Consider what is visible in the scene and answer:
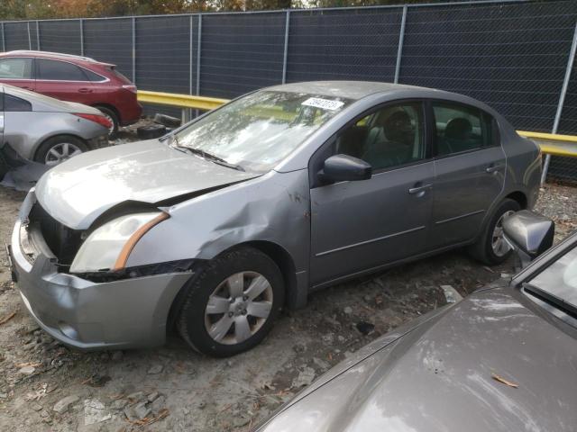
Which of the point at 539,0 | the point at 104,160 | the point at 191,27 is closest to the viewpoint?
the point at 104,160

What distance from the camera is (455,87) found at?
8.59 metres

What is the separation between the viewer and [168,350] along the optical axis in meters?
3.12

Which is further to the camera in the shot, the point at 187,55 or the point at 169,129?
the point at 187,55

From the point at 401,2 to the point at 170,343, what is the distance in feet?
48.4

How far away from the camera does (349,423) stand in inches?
57.1

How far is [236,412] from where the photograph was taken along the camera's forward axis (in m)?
2.66

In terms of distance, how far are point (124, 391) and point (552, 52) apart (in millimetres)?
7733

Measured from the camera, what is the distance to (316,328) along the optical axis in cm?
348

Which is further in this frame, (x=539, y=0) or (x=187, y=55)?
(x=187, y=55)

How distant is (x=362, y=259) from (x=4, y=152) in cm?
427

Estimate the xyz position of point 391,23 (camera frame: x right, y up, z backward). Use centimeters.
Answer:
(185, 345, -902)

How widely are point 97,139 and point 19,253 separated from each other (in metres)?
3.97

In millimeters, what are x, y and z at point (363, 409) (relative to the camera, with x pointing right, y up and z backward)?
(222, -573, -1484)

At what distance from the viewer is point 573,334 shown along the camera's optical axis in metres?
1.78

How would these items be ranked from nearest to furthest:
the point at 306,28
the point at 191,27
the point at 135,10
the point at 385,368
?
the point at 385,368 < the point at 306,28 < the point at 191,27 < the point at 135,10

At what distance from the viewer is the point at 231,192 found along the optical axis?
114 inches

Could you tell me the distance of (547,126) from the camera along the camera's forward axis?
780 cm

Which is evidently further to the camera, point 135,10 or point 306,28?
point 135,10

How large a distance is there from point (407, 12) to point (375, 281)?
20.7ft

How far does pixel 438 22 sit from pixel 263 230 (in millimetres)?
7097

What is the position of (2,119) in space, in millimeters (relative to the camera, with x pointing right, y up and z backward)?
(-3360, 1138, -5910)

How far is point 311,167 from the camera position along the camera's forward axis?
3.17 metres
